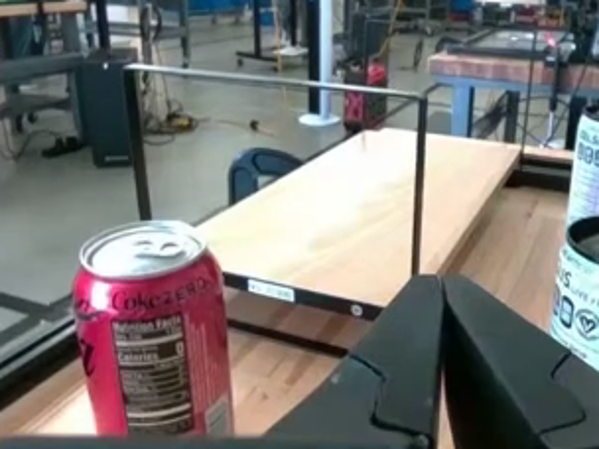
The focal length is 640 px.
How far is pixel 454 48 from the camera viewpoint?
178.4 cm

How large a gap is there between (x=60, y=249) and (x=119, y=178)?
2.868 feet

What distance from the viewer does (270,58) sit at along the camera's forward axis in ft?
14.100

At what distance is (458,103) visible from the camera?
1809mm

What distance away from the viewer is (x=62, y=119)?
4.421m

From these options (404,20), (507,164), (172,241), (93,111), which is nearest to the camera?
(172,241)

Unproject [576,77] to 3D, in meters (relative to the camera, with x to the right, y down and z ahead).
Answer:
(0.679, -0.360, 1.477)

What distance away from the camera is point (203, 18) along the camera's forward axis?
5015 mm

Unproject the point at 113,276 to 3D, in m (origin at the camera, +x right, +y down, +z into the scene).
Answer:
(-0.075, 0.021, 0.274)

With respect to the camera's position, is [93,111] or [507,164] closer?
[507,164]

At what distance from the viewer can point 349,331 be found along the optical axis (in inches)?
17.32

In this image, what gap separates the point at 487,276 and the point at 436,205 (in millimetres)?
78

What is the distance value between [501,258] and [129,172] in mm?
3216

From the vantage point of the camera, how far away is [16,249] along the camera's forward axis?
2.694 meters

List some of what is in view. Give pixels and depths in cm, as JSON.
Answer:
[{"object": "shelf", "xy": [363, 209], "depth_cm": 55.2}, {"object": "red can", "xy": [154, 325], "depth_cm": 27.8}]

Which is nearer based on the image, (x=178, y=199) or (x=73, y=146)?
(x=178, y=199)

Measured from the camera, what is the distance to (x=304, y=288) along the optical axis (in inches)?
16.69

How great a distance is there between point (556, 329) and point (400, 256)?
237 millimetres
